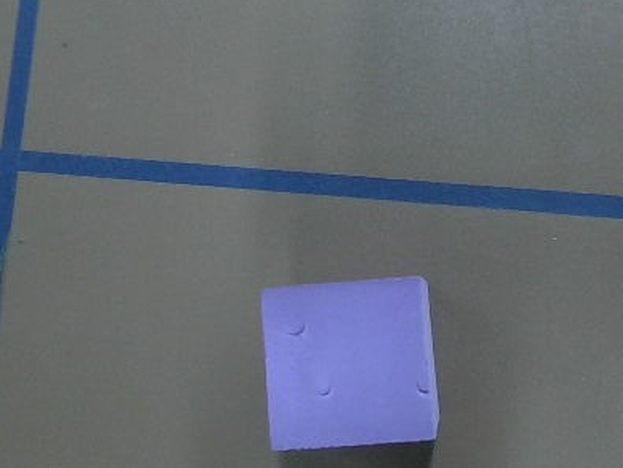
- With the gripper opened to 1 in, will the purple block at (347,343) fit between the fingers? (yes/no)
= no
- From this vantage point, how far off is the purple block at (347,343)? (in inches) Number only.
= 10.6
